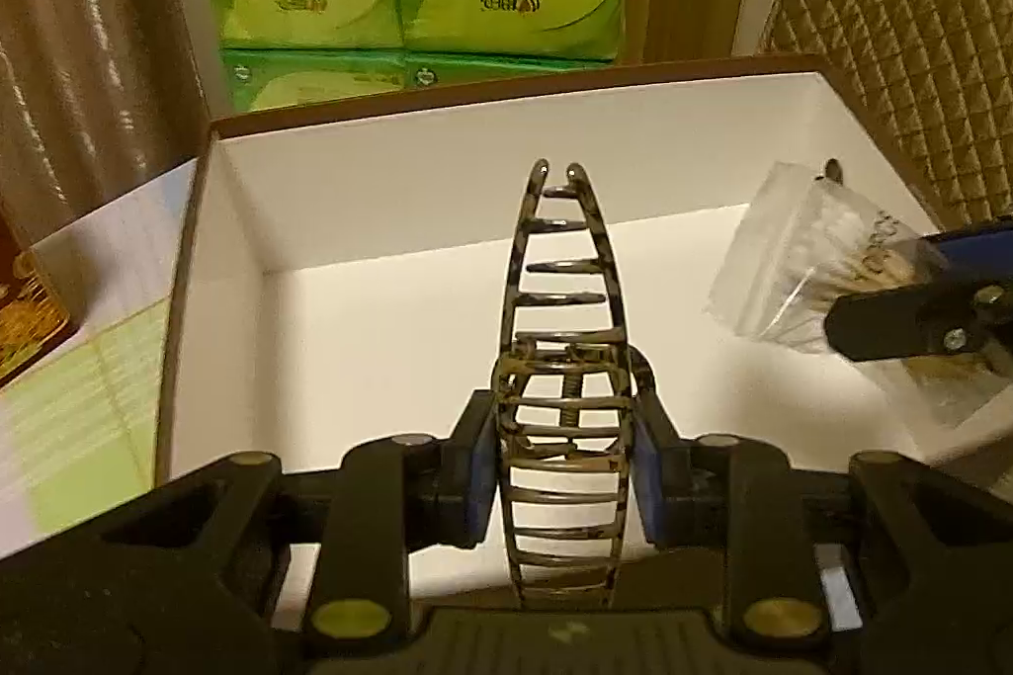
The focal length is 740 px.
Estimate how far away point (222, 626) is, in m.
0.055
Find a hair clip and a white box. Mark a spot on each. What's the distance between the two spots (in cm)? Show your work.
Hair clip: pixel (565, 380), depth ≈ 14.1 cm
White box: pixel (405, 153), depth ≈ 37.8 cm
Difference across the image ≈ 11.1 cm
Depth difference = 37.8 - 14.1 = 23.7 cm
Straight-line distance = √(difference across the image² + depth difference²) = √(11.1² + 23.7²) = 26.2 cm
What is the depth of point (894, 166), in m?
0.348
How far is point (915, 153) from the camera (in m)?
0.749
